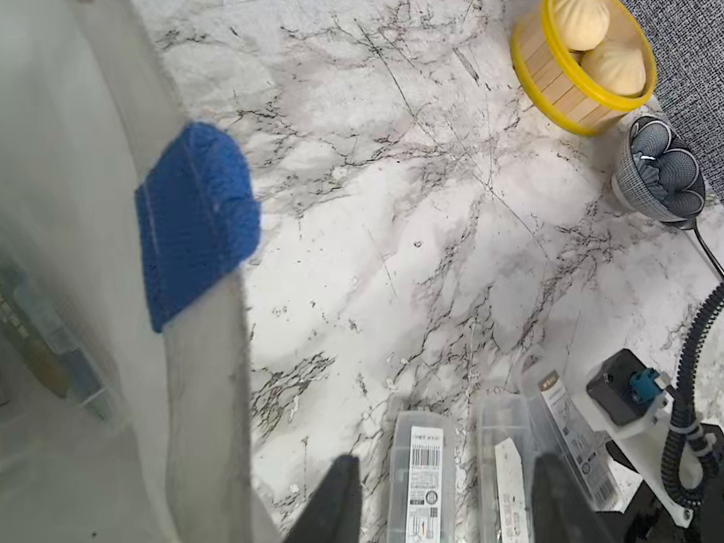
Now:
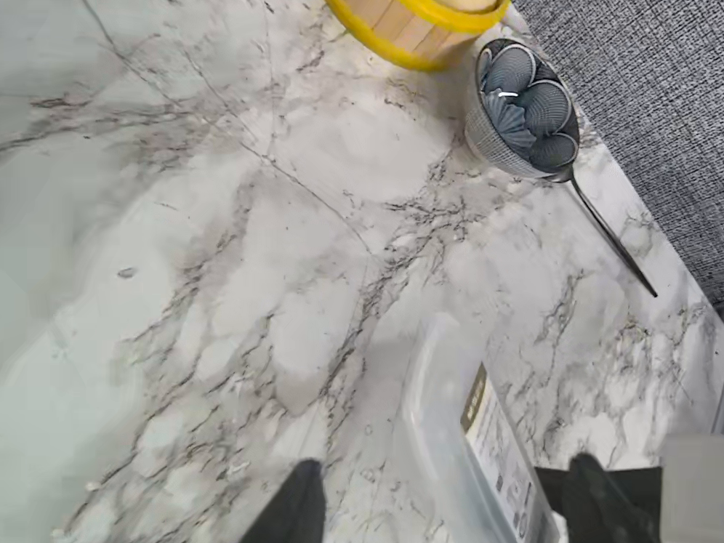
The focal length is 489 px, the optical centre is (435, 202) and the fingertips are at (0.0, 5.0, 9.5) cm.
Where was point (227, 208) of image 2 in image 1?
[466, 214]
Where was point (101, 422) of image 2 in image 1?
[407, 327]
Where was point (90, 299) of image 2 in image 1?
[401, 255]
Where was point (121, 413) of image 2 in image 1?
[416, 324]
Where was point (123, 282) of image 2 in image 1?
[415, 249]
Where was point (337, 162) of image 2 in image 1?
[527, 194]
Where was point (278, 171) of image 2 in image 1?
[494, 195]
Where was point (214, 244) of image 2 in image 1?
[459, 235]
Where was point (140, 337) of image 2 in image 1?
[424, 283]
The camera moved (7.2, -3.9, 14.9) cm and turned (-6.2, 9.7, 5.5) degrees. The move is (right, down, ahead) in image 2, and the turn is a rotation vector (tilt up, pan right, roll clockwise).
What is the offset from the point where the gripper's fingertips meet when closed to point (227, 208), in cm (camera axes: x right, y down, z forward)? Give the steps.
Match in image 1: (466, 214)
Lens distortion: small
Without the rotation = (466, 214) rotated by (6.2, -9.7, -5.5) degrees = (381, 162)
Disparity in x = 381 - 227 = 154 px
Pixels from centre = 381 - 435 = -54 px
Depth = (focal length * move right - pixels from centre * move ahead) / disparity = (489 * 7.2 - (-54) * 14.9) / 154 = (3520.8 - (-804.6)) / 154 = 4325.4 / 154 = 28.1 cm
Right of the camera = (x - centre x) * depth / focal length = (227 - 435) * 28.1 / 489 = -12.0 cm
Down from the camera = (y - centre y) * depth / focal length = (208 - 202) * 28.1 / 489 = 0.3 cm
Offset = (right, down, depth) - fingertips = (-12.0, 0.3, 28.1) - (0.0, 5.0, 9.5) = (-12.0, -4.7, 18.6) cm
Is that point where the fingertips would close? no
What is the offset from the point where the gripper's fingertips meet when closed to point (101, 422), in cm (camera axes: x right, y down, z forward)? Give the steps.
Match in image 1: (407, 327)
Lens distortion: small
Without the rotation = (407, 327) rotated by (6.2, -9.7, -5.5) degrees = (334, 280)
Disparity in x = 334 - 101 = 233 px
Pixels from centre = 334 - 435 = -101 px
Depth = (focal length * move right - pixels from centre * move ahead) / disparity = (489 * 7.2 - (-101) * 14.9) / 233 = (3520.8 - (-1504.9)) / 233 = 5025.7 / 233 = 21.6 cm
Right of the camera: about -14.9 cm
Down from the camera: about 9.1 cm
Offset = (right, down, depth) - fingertips = (-14.9, 9.1, 21.6) - (0.0, 5.0, 9.5) = (-14.9, 4.1, 12.1) cm
Is that point where the fingertips would close? no
